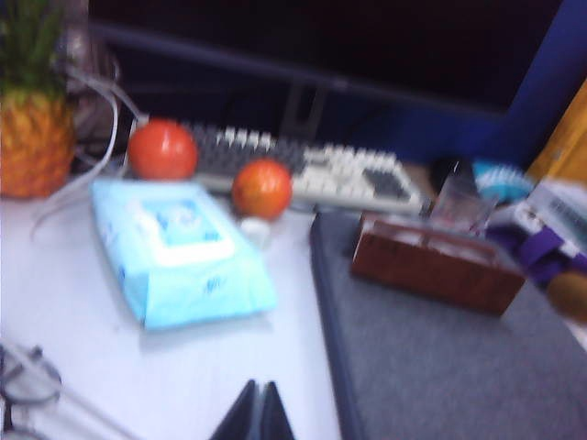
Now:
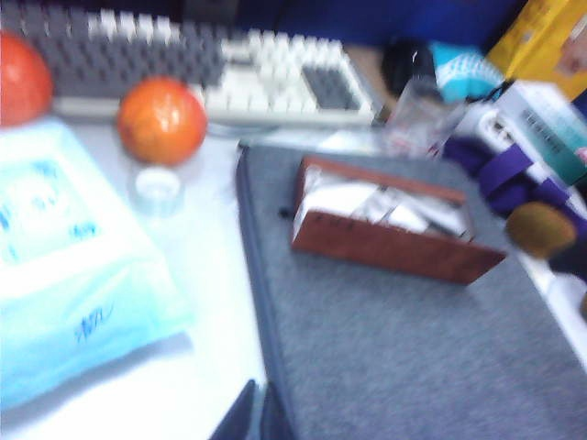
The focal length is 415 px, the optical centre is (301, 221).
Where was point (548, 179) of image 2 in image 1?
[580, 253]
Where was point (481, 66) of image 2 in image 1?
[518, 177]
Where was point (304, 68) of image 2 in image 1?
[365, 170]
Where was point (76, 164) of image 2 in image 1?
[207, 205]
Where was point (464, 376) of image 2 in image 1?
[497, 379]
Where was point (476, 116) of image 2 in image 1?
[512, 208]
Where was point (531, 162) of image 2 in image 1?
[563, 241]
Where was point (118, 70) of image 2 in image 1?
[234, 162]
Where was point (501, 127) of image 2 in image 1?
[534, 216]
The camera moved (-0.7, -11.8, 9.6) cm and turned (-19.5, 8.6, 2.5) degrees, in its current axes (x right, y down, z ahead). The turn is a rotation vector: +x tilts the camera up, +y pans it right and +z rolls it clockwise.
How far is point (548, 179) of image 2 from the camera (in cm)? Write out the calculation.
Match in image 1: (580, 253)
Lens distortion: small
Corrected for the turn = (580, 253) rotated by (19.5, -8.6, -2.5) degrees = (503, 102)
Parallax in y = 102 - 179 = -77 px
Pixels from centre = 102 - 221 = -119 px
Depth = (focal length * move down - pixels from centre * move ahead) / parallax = (415 * (-11.8) - (-119) * 9.6) / (-77) = (-4897 - (-1142.4)) / (-77) = -3754.6 / (-77) = 48.8 cm
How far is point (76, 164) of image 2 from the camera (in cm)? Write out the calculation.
Match in image 1: (207, 205)
Lens distortion: small
Corrected for the turn = (207, 205) rotated by (19.5, -8.6, -2.5) degrees = (124, 57)
Parallax in y = 57 - 164 = -107 px
Pixels from centre = 57 - 221 = -164 px
Depth = (focal length * move down - pixels from centre * move ahead) / parallax = (415 * (-11.8) - (-164) * 9.6) / (-107) = (-4897 - (-1574.4)) / (-107) = -3322.6 / (-107) = 31.1 cm
